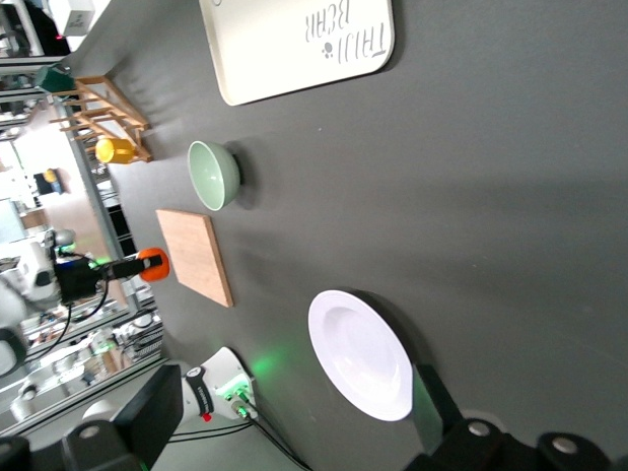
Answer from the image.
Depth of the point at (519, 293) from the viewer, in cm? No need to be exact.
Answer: 40 centimetres
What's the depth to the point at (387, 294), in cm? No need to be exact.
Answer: 56 centimetres
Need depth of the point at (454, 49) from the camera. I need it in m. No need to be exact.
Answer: 0.37 metres
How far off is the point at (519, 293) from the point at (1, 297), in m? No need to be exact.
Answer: 0.73 metres
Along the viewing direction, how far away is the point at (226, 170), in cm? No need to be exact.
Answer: 70 centimetres
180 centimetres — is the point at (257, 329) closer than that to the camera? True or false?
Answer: true
